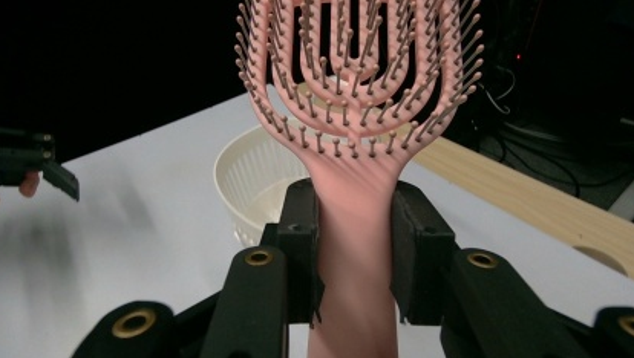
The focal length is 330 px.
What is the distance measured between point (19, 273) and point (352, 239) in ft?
1.357

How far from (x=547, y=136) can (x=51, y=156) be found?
177.8cm

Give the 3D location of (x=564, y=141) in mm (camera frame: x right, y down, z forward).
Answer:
(1105, -168, 1471)

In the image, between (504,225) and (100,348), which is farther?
(504,225)

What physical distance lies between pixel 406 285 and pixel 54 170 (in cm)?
35.3

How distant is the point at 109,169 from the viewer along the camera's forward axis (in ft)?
1.552

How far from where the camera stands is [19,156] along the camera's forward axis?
0.299 m

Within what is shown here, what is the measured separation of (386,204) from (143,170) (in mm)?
457

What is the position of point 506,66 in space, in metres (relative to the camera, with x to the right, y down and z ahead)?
(0.829, -0.494, 1.448)

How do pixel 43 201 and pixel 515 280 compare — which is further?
pixel 43 201

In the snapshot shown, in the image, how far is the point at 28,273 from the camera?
1.116ft

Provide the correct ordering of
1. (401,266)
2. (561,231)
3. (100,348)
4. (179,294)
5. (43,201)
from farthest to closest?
(43,201), (561,231), (179,294), (401,266), (100,348)

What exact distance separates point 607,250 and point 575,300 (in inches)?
3.97

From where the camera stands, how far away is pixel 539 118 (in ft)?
5.322

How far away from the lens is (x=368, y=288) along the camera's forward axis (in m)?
0.088

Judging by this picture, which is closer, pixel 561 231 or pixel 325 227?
pixel 325 227

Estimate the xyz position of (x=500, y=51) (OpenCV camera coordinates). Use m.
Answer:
(0.772, -0.540, 1.394)

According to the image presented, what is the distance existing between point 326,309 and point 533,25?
178.7 cm

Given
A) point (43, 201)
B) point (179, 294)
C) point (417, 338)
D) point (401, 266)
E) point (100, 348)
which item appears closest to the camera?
point (100, 348)

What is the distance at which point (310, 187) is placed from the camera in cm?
9.5

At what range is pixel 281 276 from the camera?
0.209 feet

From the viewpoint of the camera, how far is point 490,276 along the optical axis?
0.063 m

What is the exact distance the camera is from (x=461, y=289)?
0.064 m
